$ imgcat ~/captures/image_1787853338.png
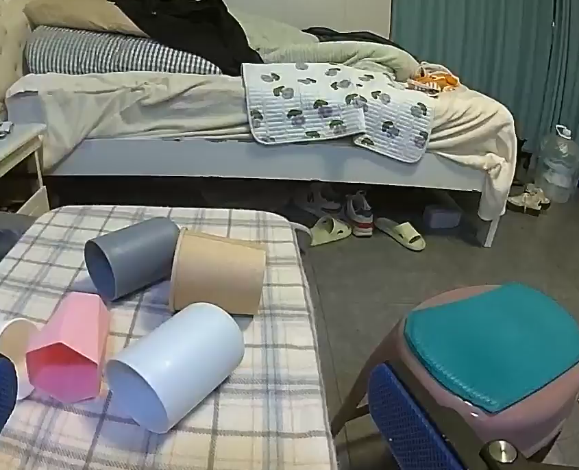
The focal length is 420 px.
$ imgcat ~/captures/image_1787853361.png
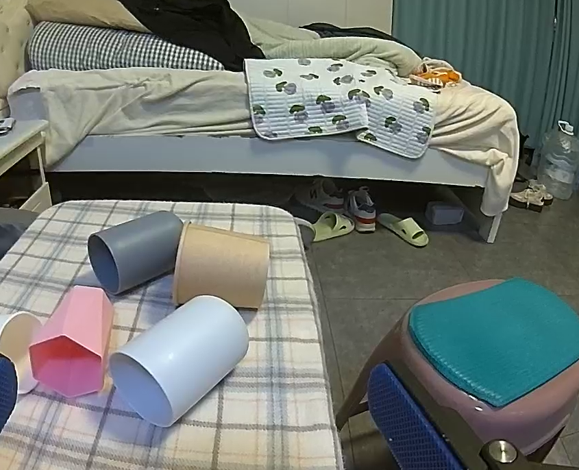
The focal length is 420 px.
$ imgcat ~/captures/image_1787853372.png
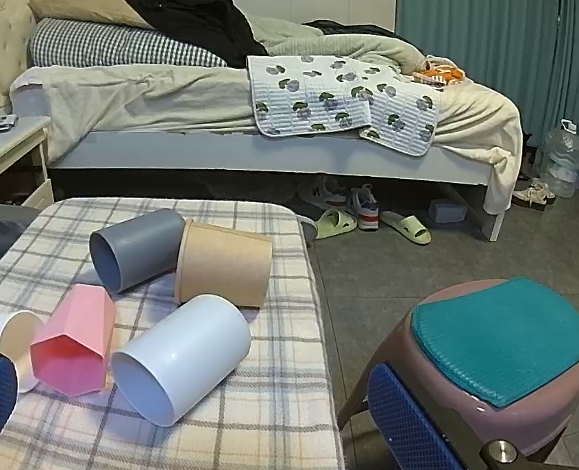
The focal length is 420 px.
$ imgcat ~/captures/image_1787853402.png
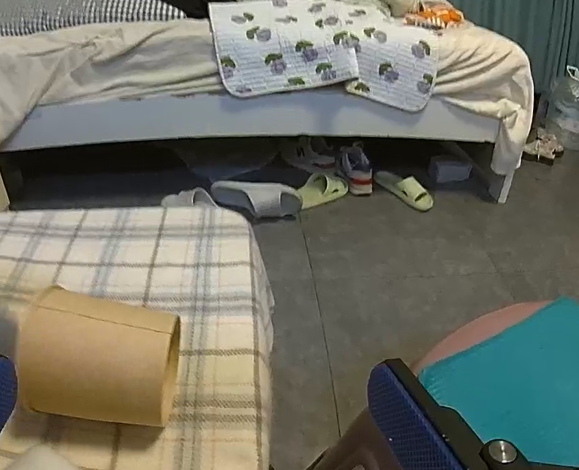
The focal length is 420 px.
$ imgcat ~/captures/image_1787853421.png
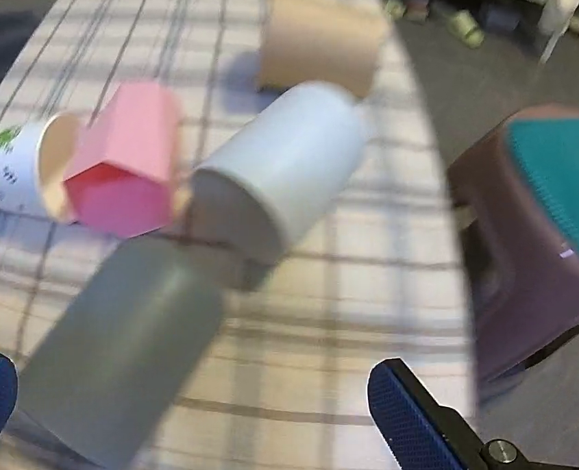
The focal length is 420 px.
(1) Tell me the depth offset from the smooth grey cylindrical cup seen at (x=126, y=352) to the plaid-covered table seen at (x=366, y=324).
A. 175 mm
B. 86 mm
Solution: B. 86 mm
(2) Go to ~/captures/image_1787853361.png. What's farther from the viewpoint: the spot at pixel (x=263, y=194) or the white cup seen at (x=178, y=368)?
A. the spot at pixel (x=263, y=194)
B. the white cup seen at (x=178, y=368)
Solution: A. the spot at pixel (x=263, y=194)
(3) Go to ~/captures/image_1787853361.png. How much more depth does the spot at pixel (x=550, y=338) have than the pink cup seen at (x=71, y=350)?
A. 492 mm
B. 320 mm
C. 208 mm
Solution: C. 208 mm
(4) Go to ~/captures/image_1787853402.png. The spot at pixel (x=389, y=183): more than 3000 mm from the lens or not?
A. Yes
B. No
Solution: B. No
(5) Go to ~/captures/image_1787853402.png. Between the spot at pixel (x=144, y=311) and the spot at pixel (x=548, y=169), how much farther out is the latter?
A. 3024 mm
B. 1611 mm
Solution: B. 1611 mm
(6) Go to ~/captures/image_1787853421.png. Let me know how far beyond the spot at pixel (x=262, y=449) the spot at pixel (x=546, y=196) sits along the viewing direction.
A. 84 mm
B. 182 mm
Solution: B. 182 mm
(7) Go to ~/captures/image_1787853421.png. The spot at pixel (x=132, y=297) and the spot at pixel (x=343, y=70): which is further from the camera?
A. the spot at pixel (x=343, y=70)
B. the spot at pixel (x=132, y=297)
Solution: A. the spot at pixel (x=343, y=70)
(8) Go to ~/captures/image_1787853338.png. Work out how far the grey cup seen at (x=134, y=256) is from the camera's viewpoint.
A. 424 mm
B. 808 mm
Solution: A. 424 mm
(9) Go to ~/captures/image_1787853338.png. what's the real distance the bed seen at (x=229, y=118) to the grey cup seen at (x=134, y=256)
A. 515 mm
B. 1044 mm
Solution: B. 1044 mm
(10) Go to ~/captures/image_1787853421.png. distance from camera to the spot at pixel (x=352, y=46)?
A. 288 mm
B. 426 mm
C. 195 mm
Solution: A. 288 mm
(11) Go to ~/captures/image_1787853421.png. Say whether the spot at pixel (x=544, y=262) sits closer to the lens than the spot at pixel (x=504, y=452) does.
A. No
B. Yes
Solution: A. No
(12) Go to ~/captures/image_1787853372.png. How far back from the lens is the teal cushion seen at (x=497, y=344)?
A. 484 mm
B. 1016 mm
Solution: A. 484 mm
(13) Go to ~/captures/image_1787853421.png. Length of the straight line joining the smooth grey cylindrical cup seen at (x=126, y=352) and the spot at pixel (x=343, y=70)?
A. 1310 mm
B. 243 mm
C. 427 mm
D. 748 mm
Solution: B. 243 mm
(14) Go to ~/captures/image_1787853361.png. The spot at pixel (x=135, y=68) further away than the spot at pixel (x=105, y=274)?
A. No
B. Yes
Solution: B. Yes
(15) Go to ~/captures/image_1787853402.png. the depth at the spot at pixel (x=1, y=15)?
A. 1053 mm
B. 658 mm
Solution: A. 1053 mm
